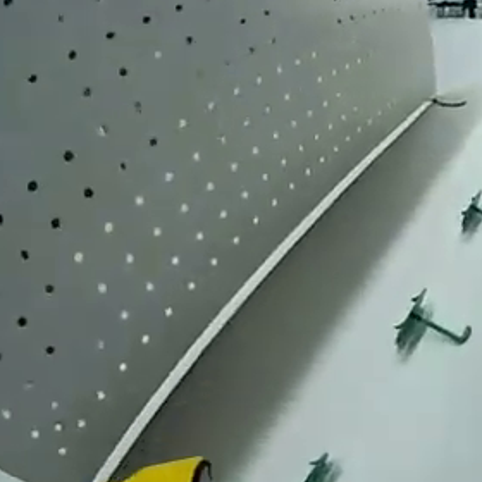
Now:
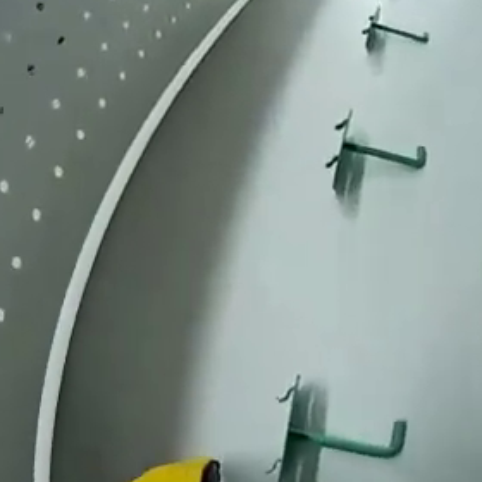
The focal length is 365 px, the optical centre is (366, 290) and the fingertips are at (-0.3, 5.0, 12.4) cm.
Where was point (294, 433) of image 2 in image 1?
out of view
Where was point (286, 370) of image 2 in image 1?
[322, 448]
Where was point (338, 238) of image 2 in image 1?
[386, 379]
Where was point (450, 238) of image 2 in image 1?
[463, 399]
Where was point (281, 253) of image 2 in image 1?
[346, 376]
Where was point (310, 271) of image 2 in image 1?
[361, 394]
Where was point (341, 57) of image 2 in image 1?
[440, 233]
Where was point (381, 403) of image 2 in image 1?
out of view
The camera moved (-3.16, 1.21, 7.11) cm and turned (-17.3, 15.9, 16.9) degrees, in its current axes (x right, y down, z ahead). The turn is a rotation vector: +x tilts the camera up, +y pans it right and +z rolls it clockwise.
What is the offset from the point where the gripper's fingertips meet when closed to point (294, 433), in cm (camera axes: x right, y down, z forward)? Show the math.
Match in image 1: out of view, so can't triangulate
Depth by eye: about 12.7 cm
Right of the camera: about -2.7 cm
Down from the camera: about 5.3 cm
From the fingertips = (right, down, depth) - fingertips = (-2.7, 5.3, 12.7) - (-0.3, 5.0, 12.4) = (-2.4, 0.3, 0.3) cm
Between the fingers? maybe
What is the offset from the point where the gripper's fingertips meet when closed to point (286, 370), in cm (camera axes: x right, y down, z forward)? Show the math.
Match in image 1: (322, 448)
Lens distortion: too large to triangulate
Depth by eye: about 13.8 cm
Right of the camera = (x - centre x) * depth / focal length = (286 - 366) * 13.8 / 365 = -3.0 cm
Down from the camera = (y - centre y) * depth / focal length = (370 - 290) * 13.8 / 365 = 3.0 cm
From the fingertips = (right, down, depth) - fingertips = (-3.0, 3.0, 13.8) - (-0.3, 5.0, 12.4) = (-2.7, -2.0, 1.4) cm
Between the fingers? no
